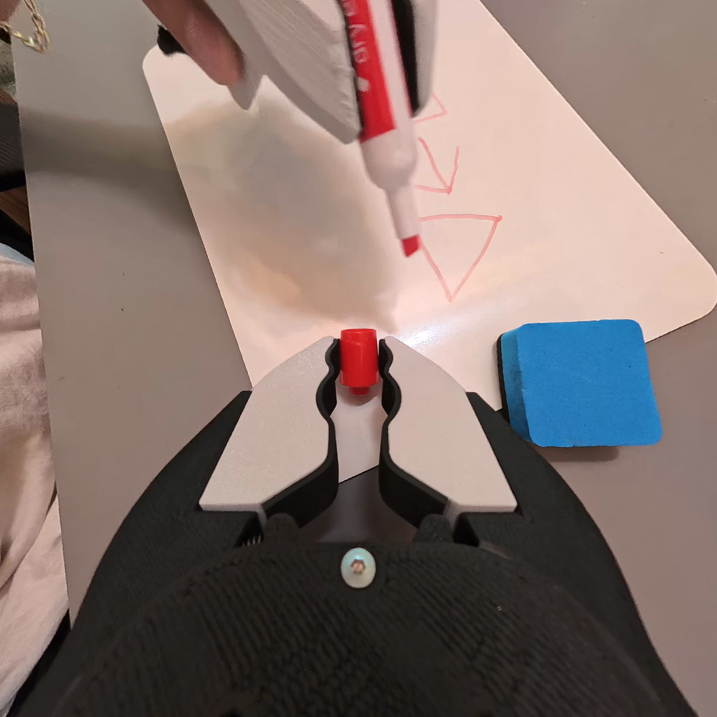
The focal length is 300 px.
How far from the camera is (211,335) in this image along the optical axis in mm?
157

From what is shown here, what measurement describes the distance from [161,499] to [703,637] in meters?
0.19

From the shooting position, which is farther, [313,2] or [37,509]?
[37,509]

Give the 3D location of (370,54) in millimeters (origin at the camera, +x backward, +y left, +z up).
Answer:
(-75, -3, 76)

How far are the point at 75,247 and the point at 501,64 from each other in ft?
0.94

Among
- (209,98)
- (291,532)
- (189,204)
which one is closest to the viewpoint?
(291,532)

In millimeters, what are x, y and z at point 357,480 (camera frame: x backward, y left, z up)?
(-135, 0, -55)

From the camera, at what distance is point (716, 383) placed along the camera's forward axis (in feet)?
0.45

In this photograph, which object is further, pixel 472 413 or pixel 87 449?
pixel 87 449

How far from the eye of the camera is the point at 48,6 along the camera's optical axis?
0.24 m

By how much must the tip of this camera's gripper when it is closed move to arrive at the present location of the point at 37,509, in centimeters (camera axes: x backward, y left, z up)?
(-4.6, 20.4, -10.3)

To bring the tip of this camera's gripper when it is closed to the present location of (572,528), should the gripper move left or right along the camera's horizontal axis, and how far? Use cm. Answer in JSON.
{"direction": "right", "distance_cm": 4.2}

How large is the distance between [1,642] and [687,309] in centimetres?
41.4

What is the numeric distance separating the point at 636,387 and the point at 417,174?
150 millimetres

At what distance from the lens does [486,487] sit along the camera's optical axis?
0.07 m

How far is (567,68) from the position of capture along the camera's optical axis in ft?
0.62

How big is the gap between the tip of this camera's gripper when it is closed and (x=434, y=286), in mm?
50

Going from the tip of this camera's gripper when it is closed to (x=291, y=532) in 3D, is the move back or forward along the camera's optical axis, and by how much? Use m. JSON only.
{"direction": "back", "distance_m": 0.087}

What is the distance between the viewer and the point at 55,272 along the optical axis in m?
0.17

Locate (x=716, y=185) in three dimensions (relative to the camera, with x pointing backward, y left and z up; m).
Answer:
(-0.162, -0.192, 0.093)

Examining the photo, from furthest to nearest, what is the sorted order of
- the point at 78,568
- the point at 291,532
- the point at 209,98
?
the point at 209,98 → the point at 78,568 → the point at 291,532

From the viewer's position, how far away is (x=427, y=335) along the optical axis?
14.9 cm

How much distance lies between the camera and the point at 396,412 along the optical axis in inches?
3.50

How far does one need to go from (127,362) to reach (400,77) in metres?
0.17

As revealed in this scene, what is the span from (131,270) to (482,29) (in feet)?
0.90

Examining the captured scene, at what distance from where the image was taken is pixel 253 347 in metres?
0.15

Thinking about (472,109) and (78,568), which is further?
(472,109)
